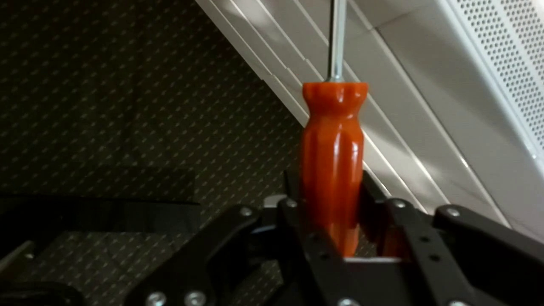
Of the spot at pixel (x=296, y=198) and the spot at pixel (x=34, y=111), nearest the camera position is the spot at pixel (x=296, y=198).
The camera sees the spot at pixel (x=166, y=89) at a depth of 0.765 m.
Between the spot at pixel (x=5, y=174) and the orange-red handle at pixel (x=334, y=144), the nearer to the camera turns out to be the orange-red handle at pixel (x=334, y=144).
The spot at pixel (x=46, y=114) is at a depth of 0.698 m.
